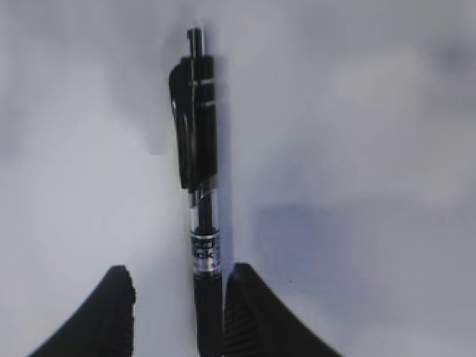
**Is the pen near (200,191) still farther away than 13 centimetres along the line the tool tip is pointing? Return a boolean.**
False

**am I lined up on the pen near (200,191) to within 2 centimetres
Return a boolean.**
True

